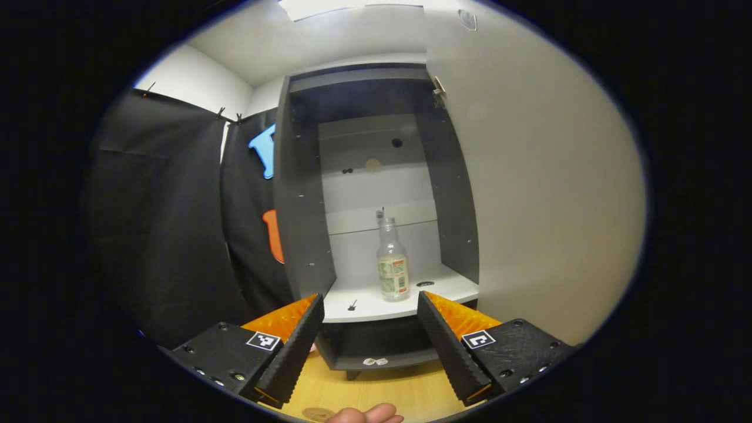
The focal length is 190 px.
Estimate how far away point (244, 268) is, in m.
0.765
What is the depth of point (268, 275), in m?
0.767
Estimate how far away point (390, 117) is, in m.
0.604
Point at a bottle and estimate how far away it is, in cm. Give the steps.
Location: (392, 254)
Edges: (378, 260), (406, 257)
Size in pixels = sqrt((406 - 378)^2 + (260 - 257)^2) = 28 px
Actual size ≈ 5.7 cm
Distance = focal length * actual size / size in pixels = 190 * 5.7 / 28 = 38.7 cm
